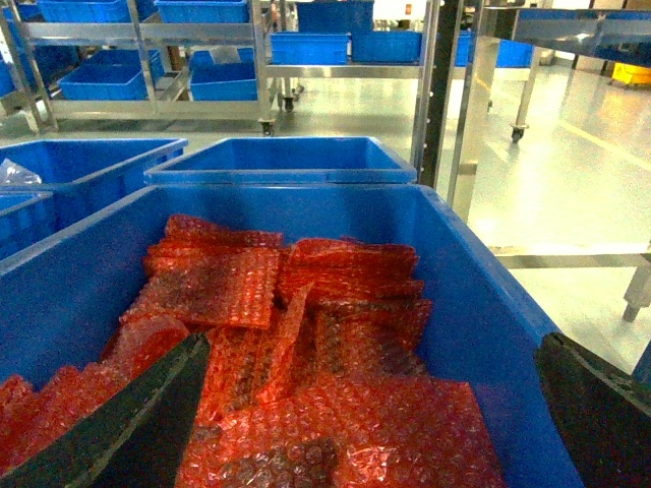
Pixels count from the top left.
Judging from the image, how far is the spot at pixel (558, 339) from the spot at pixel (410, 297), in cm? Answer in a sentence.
The spot at pixel (410, 297) lies at a distance from the spot at pixel (558, 339) of about 33.5 cm.
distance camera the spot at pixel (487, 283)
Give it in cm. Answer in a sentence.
The camera is separated from the spot at pixel (487, 283) by 26.4 cm.
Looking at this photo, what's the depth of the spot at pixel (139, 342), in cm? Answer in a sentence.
The depth of the spot at pixel (139, 342) is 31.1 cm.
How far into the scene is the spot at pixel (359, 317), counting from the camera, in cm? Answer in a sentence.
The spot at pixel (359, 317) has a depth from the camera of 40.6 cm.
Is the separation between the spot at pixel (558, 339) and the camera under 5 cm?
No
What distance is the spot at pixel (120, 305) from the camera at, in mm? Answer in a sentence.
The camera is separated from the spot at pixel (120, 305) by 404 mm.
